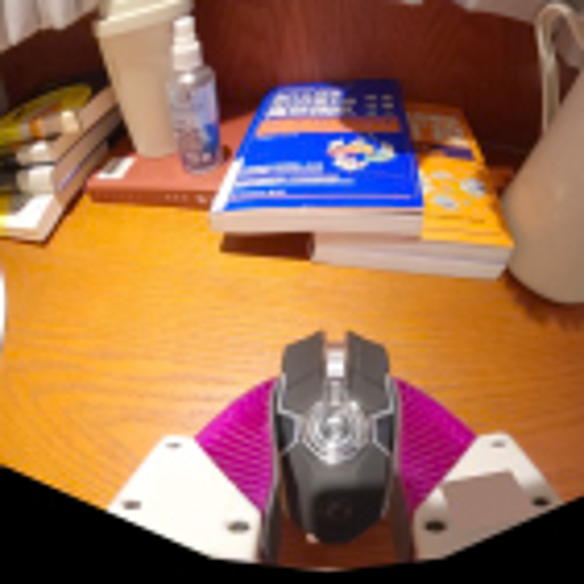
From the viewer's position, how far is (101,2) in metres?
0.185

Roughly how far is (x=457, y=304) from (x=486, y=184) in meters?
0.109

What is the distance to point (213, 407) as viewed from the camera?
0.211 metres

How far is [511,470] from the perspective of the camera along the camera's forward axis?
77 millimetres

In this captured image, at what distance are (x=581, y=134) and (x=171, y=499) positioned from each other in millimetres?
279

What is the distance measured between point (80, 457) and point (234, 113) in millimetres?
359

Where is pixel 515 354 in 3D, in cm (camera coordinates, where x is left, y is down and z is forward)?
(-15.5, 4.9, 21.8)

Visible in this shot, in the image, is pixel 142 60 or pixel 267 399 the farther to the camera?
pixel 142 60

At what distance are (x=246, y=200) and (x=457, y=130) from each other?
231 millimetres

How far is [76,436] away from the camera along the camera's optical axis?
195mm

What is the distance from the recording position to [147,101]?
0.272 meters

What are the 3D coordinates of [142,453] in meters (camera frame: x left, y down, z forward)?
(0.093, 0.101, 0.193)

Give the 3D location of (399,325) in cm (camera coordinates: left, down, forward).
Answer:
(-7.3, 2.4, 24.0)

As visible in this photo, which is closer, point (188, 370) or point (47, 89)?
point (188, 370)

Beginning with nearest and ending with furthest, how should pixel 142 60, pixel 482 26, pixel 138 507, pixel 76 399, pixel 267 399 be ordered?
pixel 138 507
pixel 267 399
pixel 76 399
pixel 142 60
pixel 482 26

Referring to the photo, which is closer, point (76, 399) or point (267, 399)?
point (267, 399)

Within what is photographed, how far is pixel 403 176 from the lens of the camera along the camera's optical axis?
236mm

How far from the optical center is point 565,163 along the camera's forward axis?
18.1cm

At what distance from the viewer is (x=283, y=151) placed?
0.900ft

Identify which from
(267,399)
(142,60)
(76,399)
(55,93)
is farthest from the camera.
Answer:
(55,93)

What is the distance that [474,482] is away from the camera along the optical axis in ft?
0.252

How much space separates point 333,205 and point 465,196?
0.114 metres

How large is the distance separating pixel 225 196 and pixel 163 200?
0.300ft
